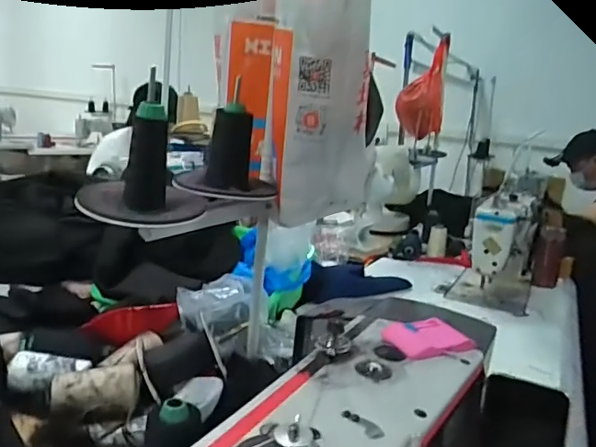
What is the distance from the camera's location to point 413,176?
1760 millimetres

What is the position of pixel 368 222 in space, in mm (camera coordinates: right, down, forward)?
(232, -5, 1693)

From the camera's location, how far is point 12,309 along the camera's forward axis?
0.89m

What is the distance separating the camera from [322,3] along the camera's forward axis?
1.762ft

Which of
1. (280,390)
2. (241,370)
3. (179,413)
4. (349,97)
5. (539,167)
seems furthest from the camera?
(539,167)

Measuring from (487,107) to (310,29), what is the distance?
92.02 inches

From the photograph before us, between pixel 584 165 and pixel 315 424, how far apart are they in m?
2.13

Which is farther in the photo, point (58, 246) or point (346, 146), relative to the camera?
point (58, 246)

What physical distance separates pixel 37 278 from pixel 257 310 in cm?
56.3

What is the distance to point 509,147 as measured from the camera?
8.308 ft

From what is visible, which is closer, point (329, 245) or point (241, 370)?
point (241, 370)

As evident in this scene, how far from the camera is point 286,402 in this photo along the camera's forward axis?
331 mm

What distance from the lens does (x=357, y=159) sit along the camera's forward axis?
64.6 centimetres

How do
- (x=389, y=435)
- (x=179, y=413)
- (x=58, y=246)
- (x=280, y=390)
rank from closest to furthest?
(x=389, y=435) < (x=280, y=390) < (x=179, y=413) < (x=58, y=246)

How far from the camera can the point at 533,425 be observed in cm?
48.5

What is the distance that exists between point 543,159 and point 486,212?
1367 mm

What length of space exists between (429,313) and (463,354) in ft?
0.26

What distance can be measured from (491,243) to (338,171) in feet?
2.19

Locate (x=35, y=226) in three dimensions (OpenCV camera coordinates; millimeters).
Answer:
(-526, 6, 1031)

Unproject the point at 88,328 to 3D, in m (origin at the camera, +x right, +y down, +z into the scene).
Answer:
(-0.312, 0.157, 0.768)

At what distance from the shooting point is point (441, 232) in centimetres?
153.1

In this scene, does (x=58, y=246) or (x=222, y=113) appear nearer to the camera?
(x=222, y=113)

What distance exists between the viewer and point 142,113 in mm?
488
